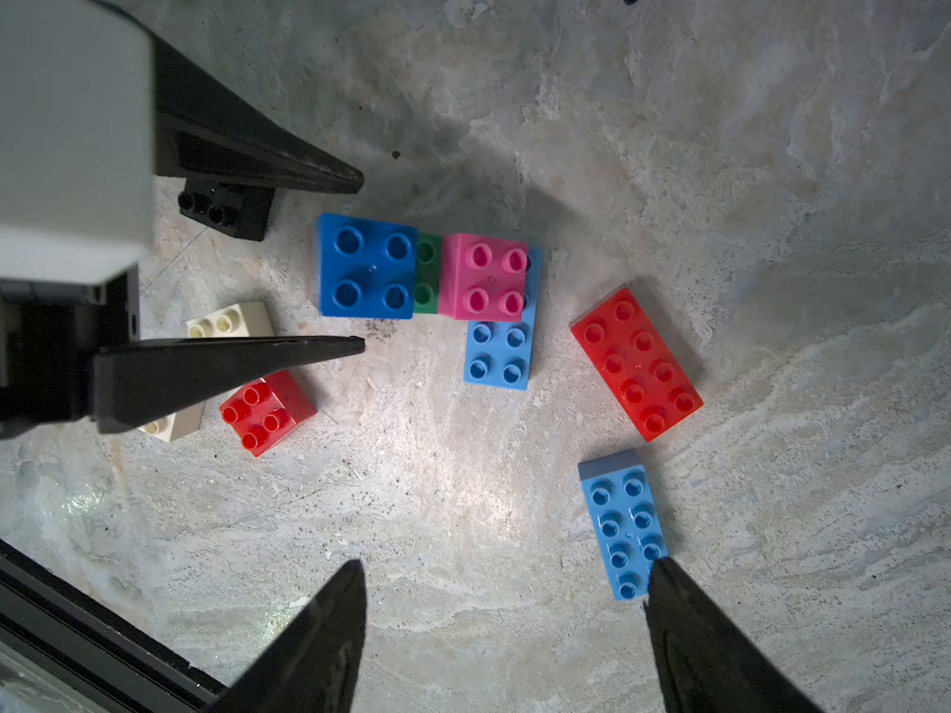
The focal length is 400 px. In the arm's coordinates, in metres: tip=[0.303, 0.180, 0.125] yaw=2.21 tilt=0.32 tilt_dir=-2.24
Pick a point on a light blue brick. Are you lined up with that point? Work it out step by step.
Light blue brick: at (615, 483)
Spot straight below the gripper: (523, 416)
Error right in the picture ≈ 0.046 m
Error up in the picture ≈ -0.024 m
Picture right, in the arm's axes = (cos(yaw), sin(yaw)) = (cos(2.21), sin(2.21)) = (-0.597, 0.803)
Picture up, in the arm's axes = (-sin(yaw), cos(yaw)) = (-0.803, -0.597)
Move = error right × picture right + error up × picture up = 0.046 × (-0.597, 0.803) + (-0.024) × (-0.803, -0.597) = (-0.008, 0.051) m
Target = tip + move = (0.303, 0.180) + (-0.008, 0.051) = (0.295, 0.231) m
Length of the move = √((-0.008)² + 0.051²) = 0.052 m
Lined up (within 0.02 m)? 0.052 ≥ 0.02, so no
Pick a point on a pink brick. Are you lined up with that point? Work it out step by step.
Pink brick: at (484, 263)
Spot straight below the gripper: (523, 416)
Error right in the picture ≈ -0.015 m
Error up in the picture ≈ 0.072 m
Picture right, in the arm's axes = (cos(yaw), sin(yaw)) = (cos(2.21), sin(2.21)) = (-0.597, 0.803)
Picture up, in the arm's axes = (-sin(yaw), cos(yaw)) = (-0.803, -0.597)
Move = error right × picture right + error up × picture up = -0.015 × (-0.597, 0.803) + 0.072 × (-0.803, -0.597) = (-0.049, -0.055) m
Target = tip + move = (0.303, 0.180) + (-0.049, -0.055) = (0.254, 0.125) m
Length of the move = √((-0.049)² + (-0.055)²) = 0.074 m
Lined up (within 0.02 m)? 0.074 ≥ 0.02, so no
